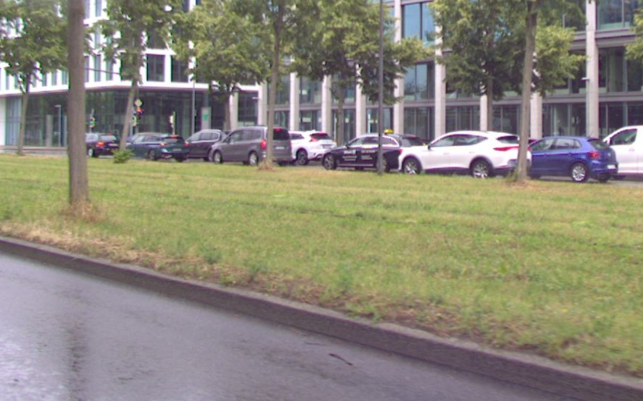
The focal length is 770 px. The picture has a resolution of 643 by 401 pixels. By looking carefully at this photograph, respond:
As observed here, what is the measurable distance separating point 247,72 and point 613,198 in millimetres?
33453

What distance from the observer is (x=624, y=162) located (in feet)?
81.9

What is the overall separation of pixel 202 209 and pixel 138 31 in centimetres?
1968

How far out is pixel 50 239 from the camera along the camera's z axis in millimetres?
9532

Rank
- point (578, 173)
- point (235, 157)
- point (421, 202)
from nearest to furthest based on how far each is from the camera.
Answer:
point (421, 202) < point (578, 173) < point (235, 157)

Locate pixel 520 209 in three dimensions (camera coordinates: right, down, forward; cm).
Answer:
(361, 18, 1372)

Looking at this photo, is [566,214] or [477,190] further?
[477,190]

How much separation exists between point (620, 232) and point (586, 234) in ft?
2.13

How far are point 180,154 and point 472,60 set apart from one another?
1597 centimetres

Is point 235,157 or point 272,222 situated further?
point 235,157

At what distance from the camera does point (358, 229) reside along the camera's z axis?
10801mm

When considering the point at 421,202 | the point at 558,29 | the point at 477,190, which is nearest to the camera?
the point at 421,202

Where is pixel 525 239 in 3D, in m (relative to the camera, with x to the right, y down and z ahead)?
(2.64, 0.50, 9.86)

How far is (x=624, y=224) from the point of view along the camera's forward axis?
11.0 metres

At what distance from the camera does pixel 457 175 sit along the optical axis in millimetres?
22616

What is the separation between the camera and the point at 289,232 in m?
11.1

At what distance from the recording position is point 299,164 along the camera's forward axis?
37658 mm

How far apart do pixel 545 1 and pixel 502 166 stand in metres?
5.21

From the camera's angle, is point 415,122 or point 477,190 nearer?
point 477,190

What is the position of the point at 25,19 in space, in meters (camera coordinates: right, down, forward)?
(-14.47, -8.77, 39.48)

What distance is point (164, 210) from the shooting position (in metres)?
14.3

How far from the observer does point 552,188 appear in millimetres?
18668

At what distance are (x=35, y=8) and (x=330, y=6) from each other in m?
20.8
